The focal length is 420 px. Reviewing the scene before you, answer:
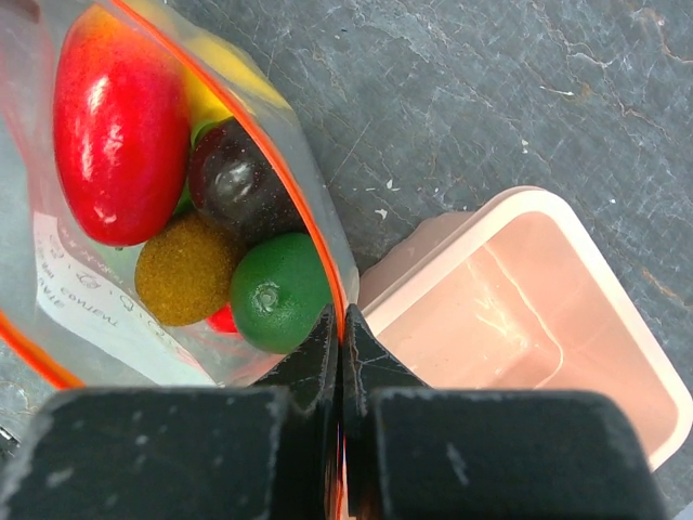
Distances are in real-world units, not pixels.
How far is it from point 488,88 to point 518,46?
0.043m

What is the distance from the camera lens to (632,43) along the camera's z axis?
1.231ft

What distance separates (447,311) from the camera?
1.270ft

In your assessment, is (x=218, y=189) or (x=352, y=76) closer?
(x=218, y=189)

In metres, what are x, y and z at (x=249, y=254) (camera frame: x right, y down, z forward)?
(-0.050, -0.004, 0.217)

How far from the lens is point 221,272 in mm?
233

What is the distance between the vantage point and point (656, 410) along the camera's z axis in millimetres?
272

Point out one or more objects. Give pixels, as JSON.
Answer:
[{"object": "zipper", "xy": [272, 152]}]

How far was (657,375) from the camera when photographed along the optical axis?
0.852 ft

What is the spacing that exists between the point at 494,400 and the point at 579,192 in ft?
1.376

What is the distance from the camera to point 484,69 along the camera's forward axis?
0.355m

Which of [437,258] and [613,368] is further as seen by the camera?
[613,368]

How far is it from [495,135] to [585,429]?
373mm

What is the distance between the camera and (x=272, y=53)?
1.059ft

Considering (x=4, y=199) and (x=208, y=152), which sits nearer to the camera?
(x=208, y=152)

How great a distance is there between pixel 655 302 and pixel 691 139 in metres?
0.163

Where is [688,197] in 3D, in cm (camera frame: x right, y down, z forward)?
(33.8, -6.3, 41.4)

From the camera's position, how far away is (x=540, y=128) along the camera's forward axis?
37.3 cm
